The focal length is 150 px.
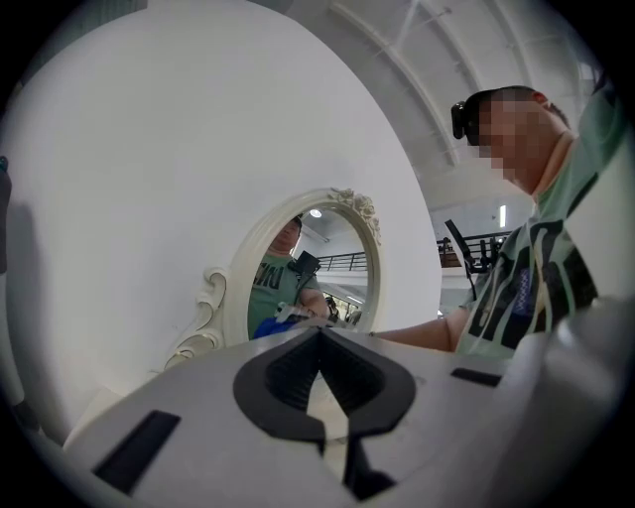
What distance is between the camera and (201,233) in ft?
0.836

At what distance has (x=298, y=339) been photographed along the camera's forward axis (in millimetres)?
87

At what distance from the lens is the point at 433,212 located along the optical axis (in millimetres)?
4302

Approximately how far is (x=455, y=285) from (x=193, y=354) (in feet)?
15.537

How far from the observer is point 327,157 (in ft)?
1.575

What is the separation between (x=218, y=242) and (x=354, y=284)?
1.553 ft

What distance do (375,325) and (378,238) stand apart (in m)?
0.345

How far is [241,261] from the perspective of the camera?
0.285 metres

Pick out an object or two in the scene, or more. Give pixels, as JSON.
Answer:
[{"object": "mirror", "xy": [317, 268]}]

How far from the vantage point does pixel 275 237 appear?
1.106 ft

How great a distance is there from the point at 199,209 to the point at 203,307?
195mm

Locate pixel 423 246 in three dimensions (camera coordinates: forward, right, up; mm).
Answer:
(1066, 852, 62)

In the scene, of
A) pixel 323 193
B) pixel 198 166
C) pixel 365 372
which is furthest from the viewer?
pixel 323 193

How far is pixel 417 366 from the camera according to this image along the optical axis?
0.053 m

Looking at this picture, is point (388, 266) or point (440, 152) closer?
point (388, 266)

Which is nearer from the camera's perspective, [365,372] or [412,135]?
[365,372]

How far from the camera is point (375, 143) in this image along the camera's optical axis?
30.32 inches

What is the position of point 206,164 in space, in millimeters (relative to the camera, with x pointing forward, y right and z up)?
(262, -250, 204)
